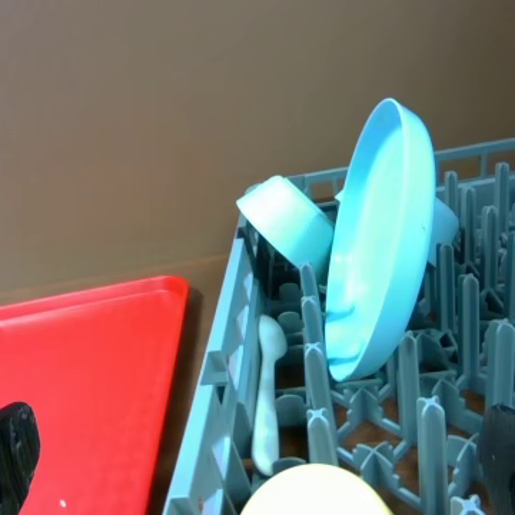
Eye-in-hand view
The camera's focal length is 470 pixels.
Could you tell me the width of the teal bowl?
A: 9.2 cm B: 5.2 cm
B
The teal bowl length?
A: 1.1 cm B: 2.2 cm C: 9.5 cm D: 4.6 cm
C
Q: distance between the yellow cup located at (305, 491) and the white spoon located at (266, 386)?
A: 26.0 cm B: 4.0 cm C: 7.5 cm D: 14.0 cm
D
